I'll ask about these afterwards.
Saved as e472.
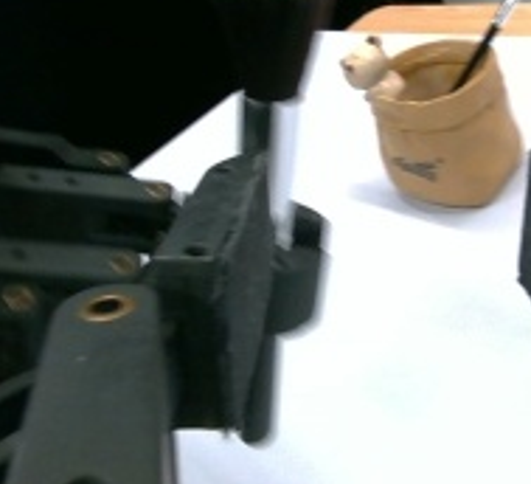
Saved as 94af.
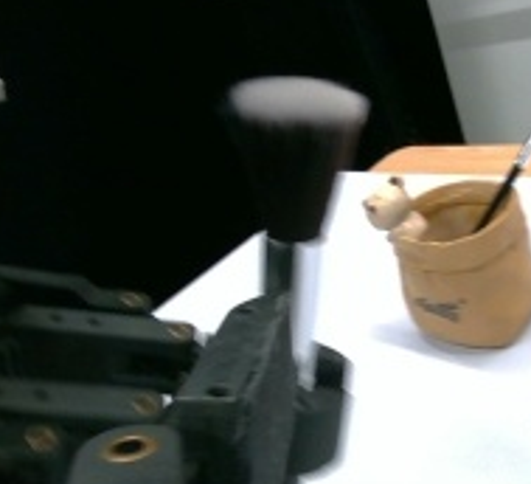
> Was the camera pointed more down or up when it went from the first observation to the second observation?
up
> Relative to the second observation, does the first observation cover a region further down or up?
down
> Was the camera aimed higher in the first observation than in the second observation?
no
